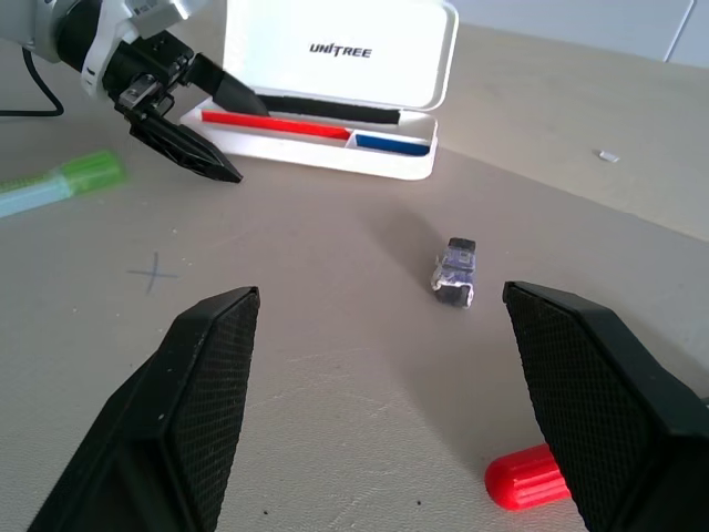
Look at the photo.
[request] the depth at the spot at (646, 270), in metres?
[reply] 0.264 metres
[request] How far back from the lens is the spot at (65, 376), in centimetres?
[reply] 20.7 centimetres
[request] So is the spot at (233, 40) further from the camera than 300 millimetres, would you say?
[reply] Yes
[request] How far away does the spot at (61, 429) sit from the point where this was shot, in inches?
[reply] 7.4 inches
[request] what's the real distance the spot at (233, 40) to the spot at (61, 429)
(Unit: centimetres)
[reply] 32.8 centimetres
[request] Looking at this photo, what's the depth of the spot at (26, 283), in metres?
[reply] 0.250 metres
